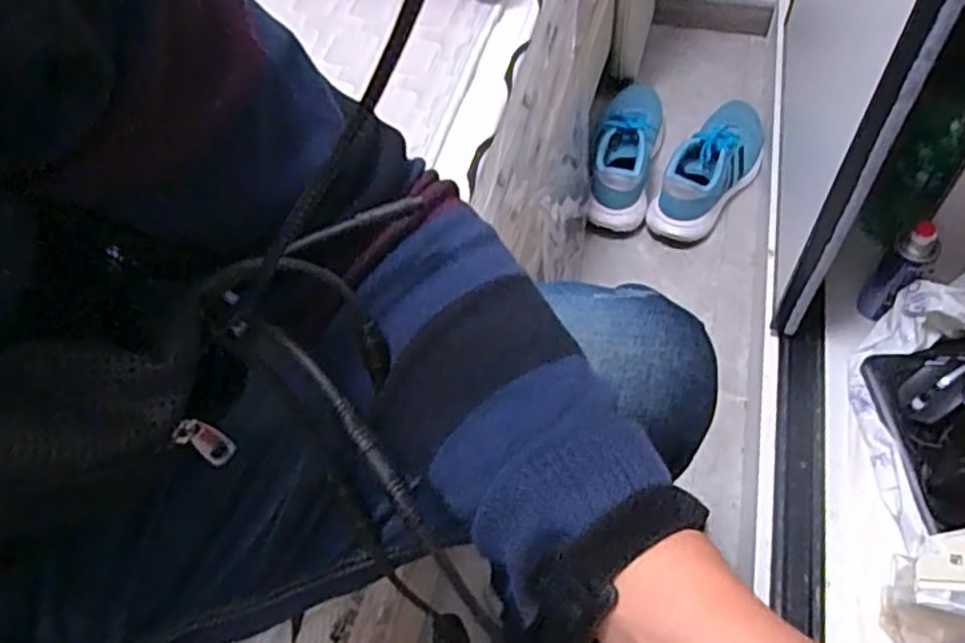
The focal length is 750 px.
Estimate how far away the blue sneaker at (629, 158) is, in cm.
120.6
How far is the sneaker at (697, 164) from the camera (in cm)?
118.7
